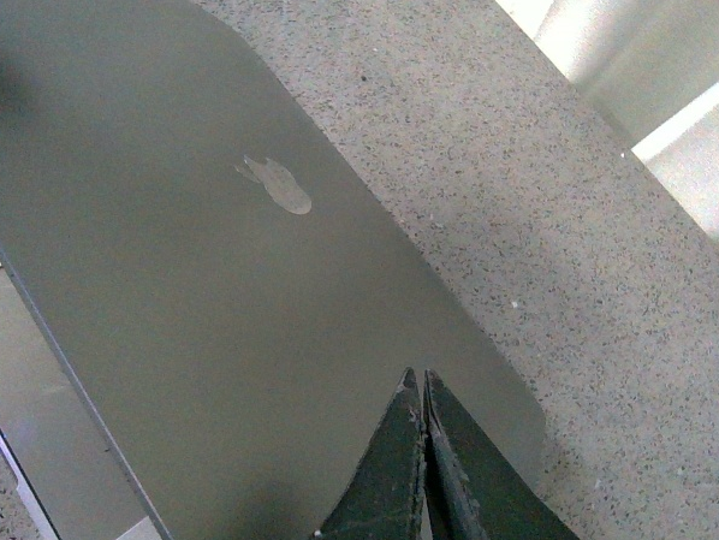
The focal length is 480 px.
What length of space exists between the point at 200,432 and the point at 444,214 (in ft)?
0.700

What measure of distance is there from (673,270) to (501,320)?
14.6 centimetres

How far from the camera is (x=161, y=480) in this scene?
0.385 feet

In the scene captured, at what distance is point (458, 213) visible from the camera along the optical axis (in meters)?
0.306

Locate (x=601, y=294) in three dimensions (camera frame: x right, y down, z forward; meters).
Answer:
(0.157, 0.016, 0.306)

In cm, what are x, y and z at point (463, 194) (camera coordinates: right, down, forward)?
(6.8, -5.0, 31.3)

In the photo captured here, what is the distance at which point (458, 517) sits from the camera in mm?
69

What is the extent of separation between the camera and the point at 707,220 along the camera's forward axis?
1.142 feet

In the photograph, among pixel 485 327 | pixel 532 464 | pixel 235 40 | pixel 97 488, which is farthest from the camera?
pixel 235 40

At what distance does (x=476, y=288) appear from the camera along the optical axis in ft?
0.942

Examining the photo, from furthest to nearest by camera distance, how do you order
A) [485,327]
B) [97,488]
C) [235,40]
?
[235,40], [485,327], [97,488]

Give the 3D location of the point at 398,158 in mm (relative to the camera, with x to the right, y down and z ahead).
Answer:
(26, -73, 312)

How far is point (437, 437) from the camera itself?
0.078m

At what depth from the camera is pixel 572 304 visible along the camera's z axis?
29.7cm

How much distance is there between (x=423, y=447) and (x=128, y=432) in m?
0.081

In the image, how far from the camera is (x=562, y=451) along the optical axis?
258mm

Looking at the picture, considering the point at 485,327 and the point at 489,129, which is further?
the point at 489,129

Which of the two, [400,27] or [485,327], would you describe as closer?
[485,327]

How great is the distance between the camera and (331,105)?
318 millimetres

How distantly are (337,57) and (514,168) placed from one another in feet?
0.479

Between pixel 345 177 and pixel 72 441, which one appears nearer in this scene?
pixel 72 441

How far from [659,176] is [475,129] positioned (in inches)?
5.95

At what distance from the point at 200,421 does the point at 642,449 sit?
255mm
